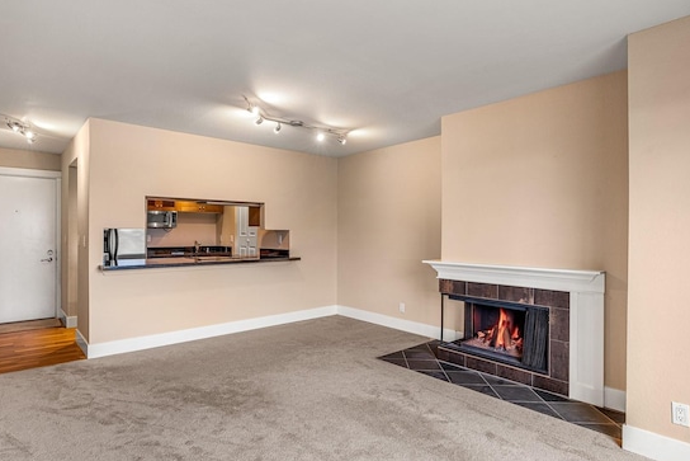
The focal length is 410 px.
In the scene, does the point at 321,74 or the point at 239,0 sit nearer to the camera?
the point at 239,0

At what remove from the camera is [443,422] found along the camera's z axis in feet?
9.26

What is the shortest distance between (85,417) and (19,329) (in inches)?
143

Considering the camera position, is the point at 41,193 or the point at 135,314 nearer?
the point at 135,314

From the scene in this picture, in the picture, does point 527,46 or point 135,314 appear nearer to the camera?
point 527,46

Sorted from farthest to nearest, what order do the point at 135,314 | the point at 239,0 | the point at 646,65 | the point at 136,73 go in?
the point at 135,314
the point at 136,73
the point at 646,65
the point at 239,0

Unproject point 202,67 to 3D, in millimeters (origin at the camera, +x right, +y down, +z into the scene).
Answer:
(-1056, -1194, 3022)

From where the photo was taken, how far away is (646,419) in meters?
2.49

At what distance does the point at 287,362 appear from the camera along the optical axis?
4.09m

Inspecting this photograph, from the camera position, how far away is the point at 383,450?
95.5 inches

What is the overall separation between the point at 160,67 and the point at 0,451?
2698 millimetres

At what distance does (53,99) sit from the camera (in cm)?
364

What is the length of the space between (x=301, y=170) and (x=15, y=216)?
4.16m

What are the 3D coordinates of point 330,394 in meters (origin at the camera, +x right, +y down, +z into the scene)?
(-0.12, 1.33, 3.28)

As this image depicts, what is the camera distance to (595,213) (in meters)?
3.36

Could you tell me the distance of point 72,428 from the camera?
2.59 metres

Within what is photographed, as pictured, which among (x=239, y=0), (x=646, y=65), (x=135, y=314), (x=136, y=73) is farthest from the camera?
(x=135, y=314)

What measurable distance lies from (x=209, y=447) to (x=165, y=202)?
4085 mm

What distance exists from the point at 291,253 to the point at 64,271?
135 inches

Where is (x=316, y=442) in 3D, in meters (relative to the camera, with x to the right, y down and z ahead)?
(-0.18, 1.32, 2.49)

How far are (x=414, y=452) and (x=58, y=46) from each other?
3.40 meters

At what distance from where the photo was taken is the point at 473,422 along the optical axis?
2.83m

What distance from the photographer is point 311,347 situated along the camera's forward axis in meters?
4.65
